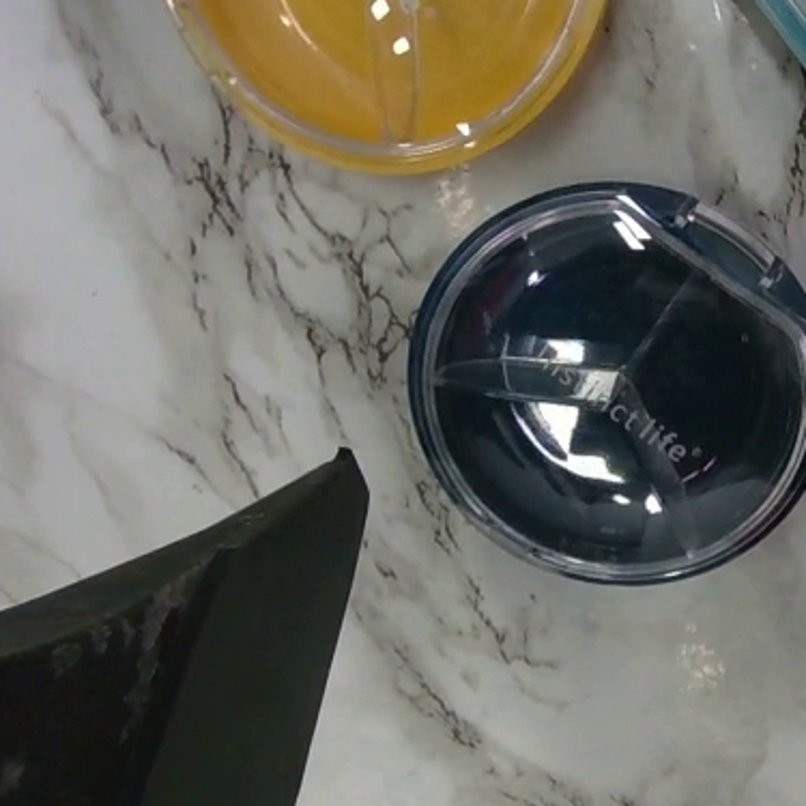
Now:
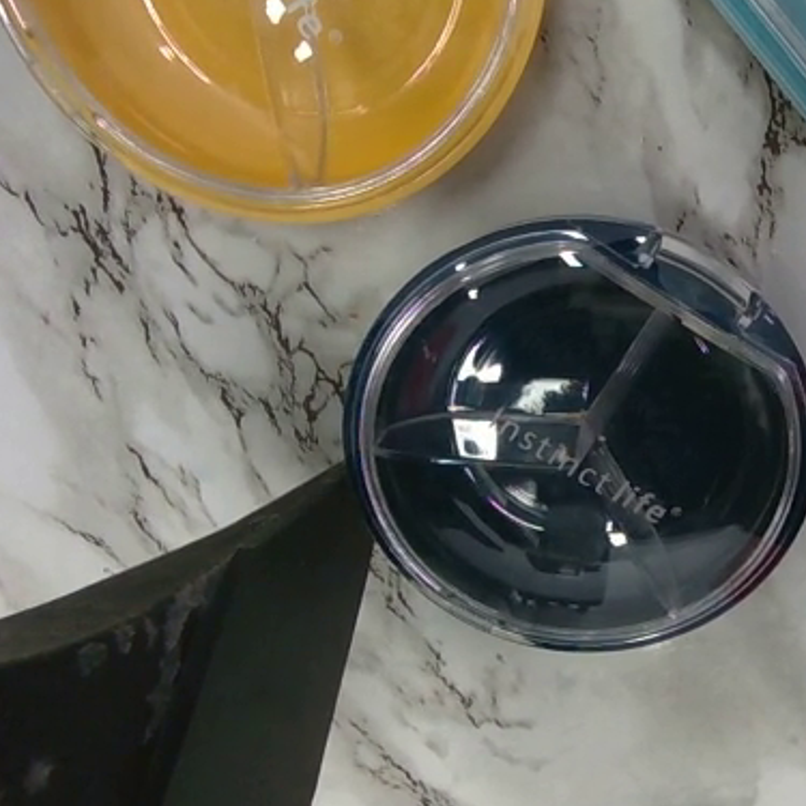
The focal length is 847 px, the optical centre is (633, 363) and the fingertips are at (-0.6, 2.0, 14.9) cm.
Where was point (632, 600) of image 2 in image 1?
[655, 539]
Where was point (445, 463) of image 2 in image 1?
[495, 397]
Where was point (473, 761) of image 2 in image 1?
[502, 697]
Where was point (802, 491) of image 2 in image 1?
out of view
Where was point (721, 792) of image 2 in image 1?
[731, 748]
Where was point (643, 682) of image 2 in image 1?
[663, 631]
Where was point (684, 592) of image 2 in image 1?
[703, 535]
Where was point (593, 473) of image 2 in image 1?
[623, 410]
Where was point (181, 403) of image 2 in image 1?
[272, 337]
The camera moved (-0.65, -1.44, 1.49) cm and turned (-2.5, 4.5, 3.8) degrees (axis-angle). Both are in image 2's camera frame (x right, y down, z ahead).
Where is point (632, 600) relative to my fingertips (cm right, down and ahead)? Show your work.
Same point in image 1: (655, 539)
Lens distortion: small
Without the rotation = (655, 539) rotated by (2.5, -4.5, -3.8) degrees = (599, 501)
Disparity in y = 501 - 600 = -99 px
Pixels from centre = 501 - 363 = 138 px
Depth = (focal length * move down - pixels from centre * move ahead) / disparity = (847 * (-1.44) - 138 * 1.49) / (-99) = (-1219.68 - 205.62) / (-99) = -1425.3 / (-99) = 14.4 cm
Right of the camera = (x - centre x) * depth / focal length = (632 - 633) * 14.4 / 847 = 0.0 cm
Down from the camera = (y - centre y) * depth / focal length = (600 - 363) * 14.4 / 847 = 4.0 cm
Offset = (right, down, depth) - fingertips = (0.0, 4.0, 14.4) - (-0.6, 2.0, 14.9) = (0.6, 2.0, -0.5) cm
Between the fingers? yes
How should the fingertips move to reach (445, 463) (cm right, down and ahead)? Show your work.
Same point in image 1: (495, 397)
Lens distortion: small
Without the rotation = (495, 397) rotated by (2.5, -4.5, -3.8) degrees = (427, 372)
Disparity in y = 372 - 463 = -91 px
Pixels from centre = 372 - 363 = 9 px
Depth = (focal length * move down - pixels from centre * move ahead) / disparity = (847 * (-1.44) - 9 * 1.49) / (-91) = (-1219.68 - 13.41) / (-91) = -1233.09 / (-91) = 13.6 cm
Right of the camera = (x - centre x) * depth / focal length = (445 - 633) * 13.6 / 847 = -3.0 cm
Down from the camera = (y - centre y) * depth / focal length = (463 - 363) * 13.6 / 847 = 1.6 cm
Offset = (right, down, depth) - fingertips = (-3.0, 1.6, 13.6) - (-0.6, 2.0, 14.9) = (-2.4, -0.4, -1.3) cm
Between the fingers? maybe
